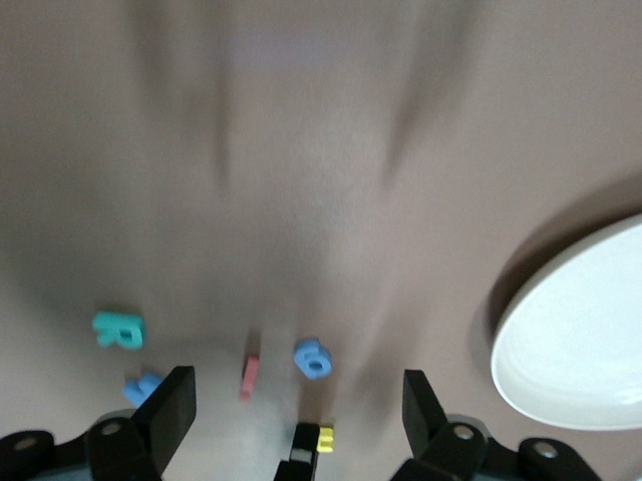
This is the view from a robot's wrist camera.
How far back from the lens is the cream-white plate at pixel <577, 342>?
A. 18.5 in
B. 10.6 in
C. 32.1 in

B. 10.6 in

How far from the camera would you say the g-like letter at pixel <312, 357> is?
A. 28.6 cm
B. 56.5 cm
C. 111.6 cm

A. 28.6 cm

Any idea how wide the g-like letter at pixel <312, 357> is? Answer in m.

0.026 m

